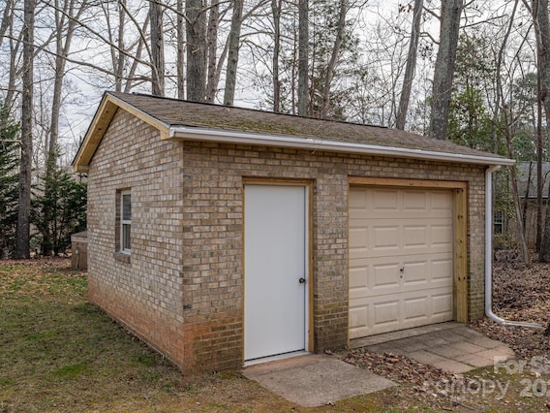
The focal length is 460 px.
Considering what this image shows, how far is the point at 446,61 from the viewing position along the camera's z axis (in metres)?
12.8

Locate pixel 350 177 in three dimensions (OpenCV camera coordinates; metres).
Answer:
(1.09, -0.41, 6.65)

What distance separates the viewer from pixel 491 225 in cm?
807

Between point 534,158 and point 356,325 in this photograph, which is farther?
point 534,158

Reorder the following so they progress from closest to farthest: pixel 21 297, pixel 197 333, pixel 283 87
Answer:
pixel 197 333
pixel 21 297
pixel 283 87

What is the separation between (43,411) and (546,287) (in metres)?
11.0

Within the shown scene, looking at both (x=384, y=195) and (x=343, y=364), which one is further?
(x=384, y=195)

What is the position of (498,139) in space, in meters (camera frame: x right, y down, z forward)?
(8.14, -2.46, 16.66)

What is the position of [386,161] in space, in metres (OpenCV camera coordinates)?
(1.71, -0.69, 7.01)

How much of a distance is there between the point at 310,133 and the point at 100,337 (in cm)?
441

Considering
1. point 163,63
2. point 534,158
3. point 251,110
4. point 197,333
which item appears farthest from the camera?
point 534,158

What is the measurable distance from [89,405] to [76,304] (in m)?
5.27

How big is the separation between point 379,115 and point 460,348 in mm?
16216

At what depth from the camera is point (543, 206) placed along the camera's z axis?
68.6 ft

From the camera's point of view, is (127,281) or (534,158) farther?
(534,158)

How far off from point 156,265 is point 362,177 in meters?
3.17

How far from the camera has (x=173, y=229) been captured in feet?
18.2

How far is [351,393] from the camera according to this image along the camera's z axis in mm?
4900

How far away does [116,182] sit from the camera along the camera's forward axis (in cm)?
776

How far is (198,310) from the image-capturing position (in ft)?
17.6

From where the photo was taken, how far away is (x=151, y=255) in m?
6.28

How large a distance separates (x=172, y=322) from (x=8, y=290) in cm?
761

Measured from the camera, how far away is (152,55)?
14.8 meters
